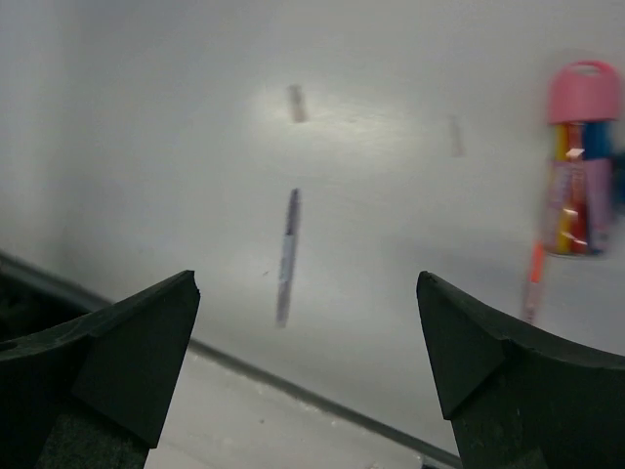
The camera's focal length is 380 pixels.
Operator: Relative to the hand, does the thin silver pen at (287, 256) fall on the left or right?
A. right
B. left
Robot: B.
Operator: My fingers vs the orange pen at (534, 284): how far apart, left to right?
A. left: 18.0 cm
B. right: 18.0 cm
Robot: B.
Operator: Which way must you shift to be aligned with the pink-capped tube: left or right?
A. right
B. left
Robot: A.
Operator: How far ahead of your fingertips is the pink-capped tube, counting only the way the gripper faces?
A. 69.4 cm
B. 12.2 cm
C. 38.9 cm
D. 21.8 cm
Robot: B.
